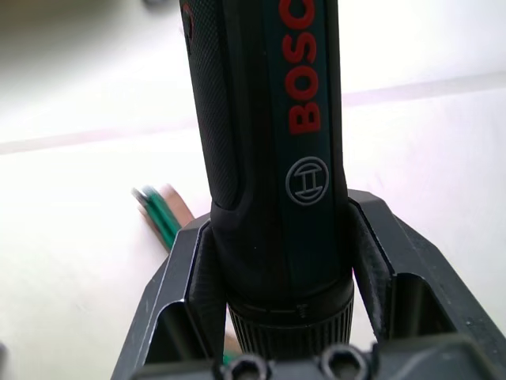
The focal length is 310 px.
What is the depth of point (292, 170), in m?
0.06
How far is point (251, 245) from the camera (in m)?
0.07
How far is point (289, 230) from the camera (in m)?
0.07
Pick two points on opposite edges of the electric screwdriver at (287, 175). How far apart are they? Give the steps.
Real span ≈ 3.1 cm
Edge pixels: (208, 180), (343, 172)
Apparent span = √((343 − 208)² + (180 − 172)²) = 135 px
